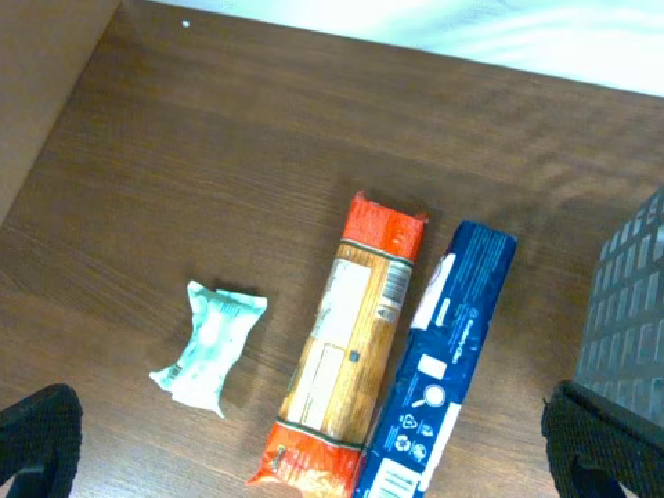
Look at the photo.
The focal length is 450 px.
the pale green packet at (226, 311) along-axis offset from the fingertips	305 millimeters.
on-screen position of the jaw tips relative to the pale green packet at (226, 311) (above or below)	Below.
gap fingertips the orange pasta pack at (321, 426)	336 millimeters.
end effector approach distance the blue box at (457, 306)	258 millimeters.
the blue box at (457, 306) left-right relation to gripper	Right.
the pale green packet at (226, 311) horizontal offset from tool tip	Left: 104 millimeters.
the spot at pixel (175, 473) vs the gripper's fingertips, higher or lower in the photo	Lower.
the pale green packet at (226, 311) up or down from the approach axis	Down.
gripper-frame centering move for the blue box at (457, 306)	Right: 110 millimeters / down: 144 millimeters.
